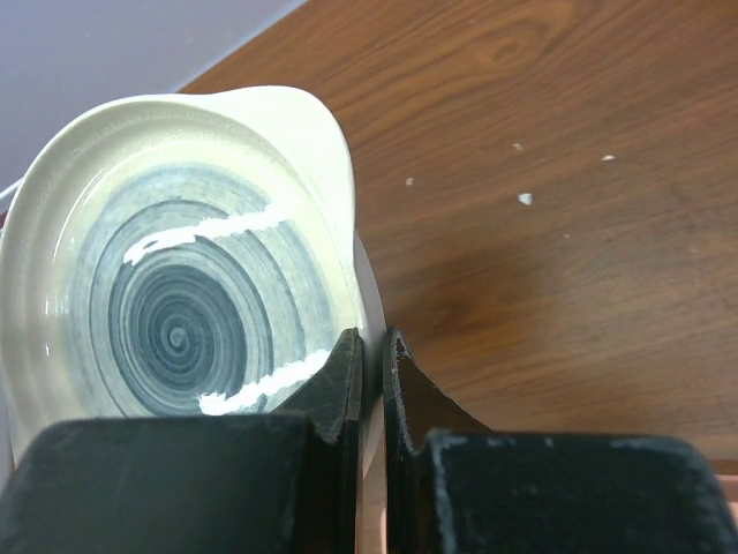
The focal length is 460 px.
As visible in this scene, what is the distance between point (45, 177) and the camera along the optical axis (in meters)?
0.188

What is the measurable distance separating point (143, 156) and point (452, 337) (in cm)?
22.8

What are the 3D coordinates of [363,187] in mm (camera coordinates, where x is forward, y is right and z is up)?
(381, -12, 81)

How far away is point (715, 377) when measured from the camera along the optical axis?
253 millimetres

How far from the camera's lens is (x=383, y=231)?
0.367 metres

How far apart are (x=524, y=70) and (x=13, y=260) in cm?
32.9

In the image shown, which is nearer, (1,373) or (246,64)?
(1,373)

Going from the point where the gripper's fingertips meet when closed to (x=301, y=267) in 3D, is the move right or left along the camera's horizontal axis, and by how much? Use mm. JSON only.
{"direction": "left", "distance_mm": 25}

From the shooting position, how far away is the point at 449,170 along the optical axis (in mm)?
346

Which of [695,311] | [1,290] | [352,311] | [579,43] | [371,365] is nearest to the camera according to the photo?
[371,365]

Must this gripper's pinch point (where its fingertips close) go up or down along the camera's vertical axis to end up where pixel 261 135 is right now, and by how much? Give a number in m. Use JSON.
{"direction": "up", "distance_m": 0.065}

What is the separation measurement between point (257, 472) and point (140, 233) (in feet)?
0.601

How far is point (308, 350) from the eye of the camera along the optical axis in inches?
6.36

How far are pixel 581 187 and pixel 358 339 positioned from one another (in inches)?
9.19

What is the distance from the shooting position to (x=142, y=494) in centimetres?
3.1

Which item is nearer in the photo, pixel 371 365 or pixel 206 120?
pixel 371 365

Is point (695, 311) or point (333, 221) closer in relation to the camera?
point (333, 221)

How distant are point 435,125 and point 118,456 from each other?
357 millimetres

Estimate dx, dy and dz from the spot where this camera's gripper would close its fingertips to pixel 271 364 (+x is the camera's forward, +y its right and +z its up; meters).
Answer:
(0.019, -0.038, -0.012)

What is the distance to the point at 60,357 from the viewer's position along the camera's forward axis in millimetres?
204

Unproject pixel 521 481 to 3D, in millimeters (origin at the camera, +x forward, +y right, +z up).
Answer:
(31, 10, -14)

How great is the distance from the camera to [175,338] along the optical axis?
0.608 feet

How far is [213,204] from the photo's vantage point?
0.170 meters

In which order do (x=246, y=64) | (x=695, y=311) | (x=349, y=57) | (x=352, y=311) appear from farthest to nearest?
(x=246, y=64) > (x=349, y=57) > (x=695, y=311) > (x=352, y=311)

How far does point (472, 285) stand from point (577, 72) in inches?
6.42

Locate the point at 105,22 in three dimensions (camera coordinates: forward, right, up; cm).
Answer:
(43.0, -26.2, 25.1)

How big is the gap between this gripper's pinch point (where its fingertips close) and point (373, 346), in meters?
0.016
